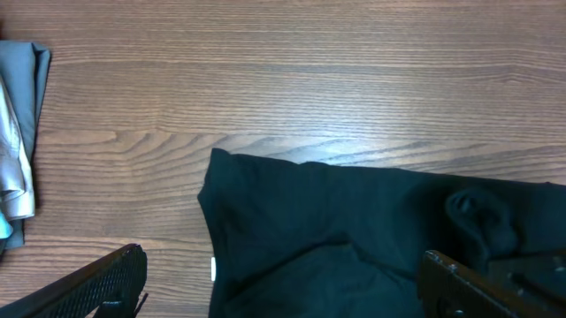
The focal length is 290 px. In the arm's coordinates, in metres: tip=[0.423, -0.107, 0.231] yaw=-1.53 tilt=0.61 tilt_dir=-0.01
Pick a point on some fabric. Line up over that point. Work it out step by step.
Fabric: pixel (325, 230)
Where the gripper would land: (275, 221)
Error right in the picture: about 0.055 m
Error up in the picture: about -0.009 m
Picture right, in the arm's axes = (cos(yaw), sin(yaw)) = (cos(-1.53), sin(-1.53)) = (0.041, -0.999)
Picture up, in the arm's axes = (-sin(yaw), cos(yaw)) = (0.999, 0.041)
Move = error right * picture right + error up * picture up = 0.055 * (0.041, -0.999) + (-0.009) * (0.999, 0.041) = (-0.007, -0.055) m
Target = tip + move = (0.423, -0.107) + (-0.007, -0.055) = (0.416, -0.162) m
Length of the move = sqrt((-0.007)^2 + (-0.055)^2) = 0.055 m
Already lined up (within 0.02 m)? 0.055 >= 0.02, so no
